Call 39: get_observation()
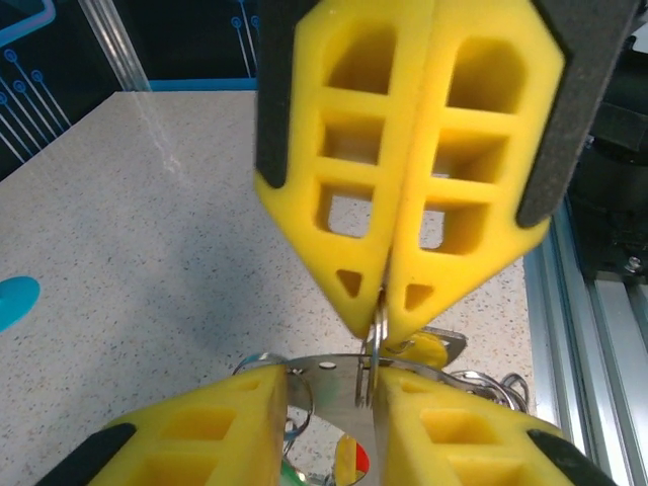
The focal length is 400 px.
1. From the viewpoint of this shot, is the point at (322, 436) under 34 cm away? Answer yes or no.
Yes.
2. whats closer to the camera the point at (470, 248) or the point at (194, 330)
When the point at (470, 248) and the point at (194, 330) are compared by distance to the camera, the closer is the point at (470, 248).
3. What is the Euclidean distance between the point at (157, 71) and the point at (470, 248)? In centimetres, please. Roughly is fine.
Taking depth into account, the point at (157, 71) and the point at (470, 248) are 87 cm apart.
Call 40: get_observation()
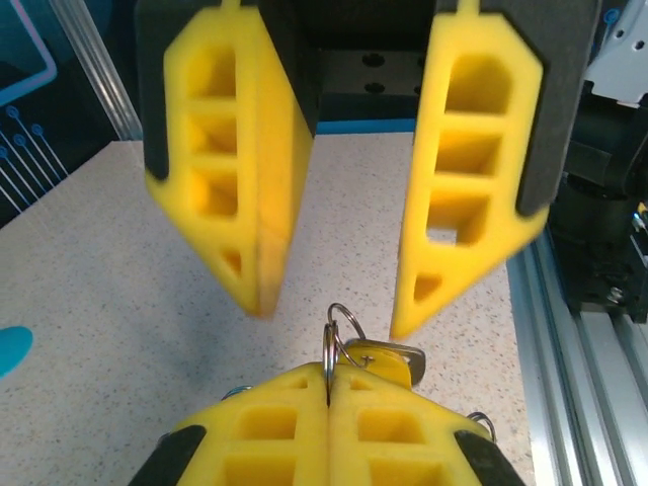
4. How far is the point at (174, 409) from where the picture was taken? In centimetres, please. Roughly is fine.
Seen from the camera, the point at (174, 409) lies at a depth of 32 cm.
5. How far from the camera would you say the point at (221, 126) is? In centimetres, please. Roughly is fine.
The z-distance from the camera to the point at (221, 126) is 8 cm.
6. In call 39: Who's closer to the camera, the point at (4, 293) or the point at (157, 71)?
Comparing how far the point at (4, 293) and the point at (157, 71) are from the camera, the nearer is the point at (4, 293).
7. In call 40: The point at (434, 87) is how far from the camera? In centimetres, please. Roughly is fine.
The range from the camera to the point at (434, 87) is 7 cm.
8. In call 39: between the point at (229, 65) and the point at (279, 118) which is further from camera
In terms of distance to the camera, between the point at (229, 65) and the point at (279, 118) the larger belongs to the point at (229, 65).
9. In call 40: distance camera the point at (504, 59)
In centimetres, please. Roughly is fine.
The estimated depth of the point at (504, 59) from the camera is 6 cm.
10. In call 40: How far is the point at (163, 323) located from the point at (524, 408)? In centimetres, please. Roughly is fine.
Taking depth into account, the point at (163, 323) and the point at (524, 408) are 33 cm apart.
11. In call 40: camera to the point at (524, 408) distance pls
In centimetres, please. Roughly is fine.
The range from the camera to the point at (524, 408) is 28 cm.
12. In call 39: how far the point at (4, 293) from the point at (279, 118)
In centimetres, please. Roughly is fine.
The distance from the point at (4, 293) to the point at (279, 118) is 48 cm.
